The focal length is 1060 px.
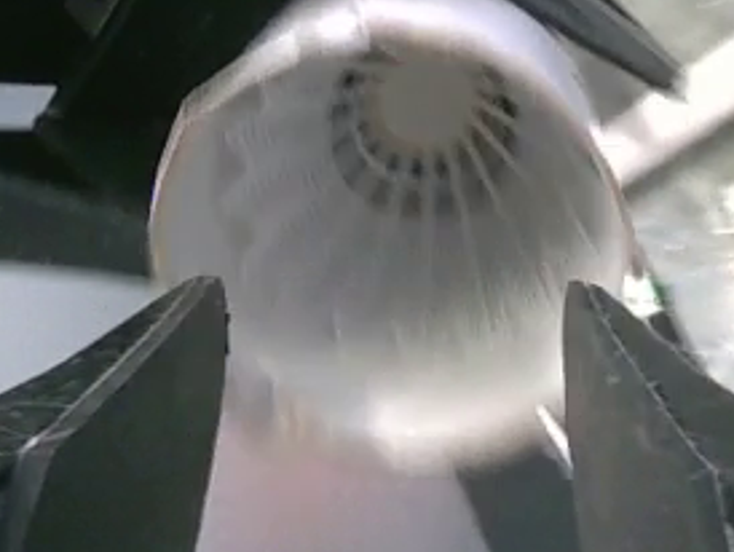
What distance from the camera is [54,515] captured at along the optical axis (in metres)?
0.090

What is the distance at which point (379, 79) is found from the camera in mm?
164

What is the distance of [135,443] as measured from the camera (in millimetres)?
111

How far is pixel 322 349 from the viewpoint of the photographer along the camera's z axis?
0.544 feet

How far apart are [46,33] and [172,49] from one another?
0.081 ft

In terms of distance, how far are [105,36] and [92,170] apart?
0.091ft

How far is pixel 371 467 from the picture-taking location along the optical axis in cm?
50.6

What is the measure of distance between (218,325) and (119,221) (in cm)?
4.8

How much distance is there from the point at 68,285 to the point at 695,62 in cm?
42.7

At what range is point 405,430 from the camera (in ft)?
0.532

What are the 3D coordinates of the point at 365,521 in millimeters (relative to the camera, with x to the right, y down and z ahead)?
(0, 113, 504)

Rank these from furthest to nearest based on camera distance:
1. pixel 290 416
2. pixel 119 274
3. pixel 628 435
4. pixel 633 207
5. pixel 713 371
1. pixel 633 207
2. pixel 713 371
3. pixel 119 274
4. pixel 290 416
5. pixel 628 435

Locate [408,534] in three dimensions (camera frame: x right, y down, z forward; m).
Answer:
(0.019, 0.115, 0.487)

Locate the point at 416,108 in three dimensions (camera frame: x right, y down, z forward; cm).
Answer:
(0.8, -2.7, 16.7)

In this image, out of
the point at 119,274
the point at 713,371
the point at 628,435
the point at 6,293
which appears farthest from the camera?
the point at 6,293

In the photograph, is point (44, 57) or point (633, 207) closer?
point (44, 57)

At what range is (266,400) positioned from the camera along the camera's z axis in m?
0.159

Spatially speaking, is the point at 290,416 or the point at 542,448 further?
the point at 542,448

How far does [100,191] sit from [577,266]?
85 millimetres

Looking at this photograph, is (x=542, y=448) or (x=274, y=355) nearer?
(x=274, y=355)

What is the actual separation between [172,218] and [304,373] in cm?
3.2

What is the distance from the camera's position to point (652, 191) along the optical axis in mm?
437

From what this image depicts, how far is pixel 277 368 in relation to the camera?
0.161 m
